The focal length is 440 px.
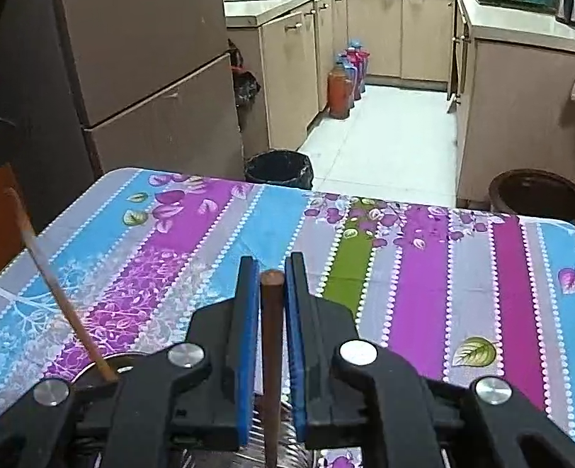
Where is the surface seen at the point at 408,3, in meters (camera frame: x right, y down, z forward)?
(0.816, -1.481, 2.490)

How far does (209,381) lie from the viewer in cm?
7.9

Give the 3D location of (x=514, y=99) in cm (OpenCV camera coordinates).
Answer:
(81.4, -44.6, 133.9)

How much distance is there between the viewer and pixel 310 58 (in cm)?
211.8

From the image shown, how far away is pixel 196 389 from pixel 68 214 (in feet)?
2.08

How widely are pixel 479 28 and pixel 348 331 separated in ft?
4.86

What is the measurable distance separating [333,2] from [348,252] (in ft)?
7.60

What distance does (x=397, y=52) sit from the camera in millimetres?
2751

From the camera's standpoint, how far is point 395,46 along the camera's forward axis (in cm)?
272.1

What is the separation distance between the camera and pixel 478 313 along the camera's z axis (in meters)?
0.43

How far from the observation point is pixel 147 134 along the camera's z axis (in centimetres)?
96.5

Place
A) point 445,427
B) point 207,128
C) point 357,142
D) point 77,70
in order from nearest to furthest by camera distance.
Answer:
1. point 445,427
2. point 77,70
3. point 207,128
4. point 357,142

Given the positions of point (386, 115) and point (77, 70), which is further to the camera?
point (386, 115)

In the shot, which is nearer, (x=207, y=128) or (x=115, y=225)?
(x=115, y=225)

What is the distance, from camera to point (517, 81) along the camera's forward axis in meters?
1.29

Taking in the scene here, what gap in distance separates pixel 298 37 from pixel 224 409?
2.05m

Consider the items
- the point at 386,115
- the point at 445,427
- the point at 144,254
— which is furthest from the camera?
the point at 386,115

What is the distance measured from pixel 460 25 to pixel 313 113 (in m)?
0.95

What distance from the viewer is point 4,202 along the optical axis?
89.4 centimetres

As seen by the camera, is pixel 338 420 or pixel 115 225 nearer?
pixel 338 420

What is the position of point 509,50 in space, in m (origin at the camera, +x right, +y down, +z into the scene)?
(0.762, -0.587, 1.234)

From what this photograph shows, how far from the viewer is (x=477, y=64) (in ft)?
4.29

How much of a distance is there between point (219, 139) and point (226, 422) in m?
1.25
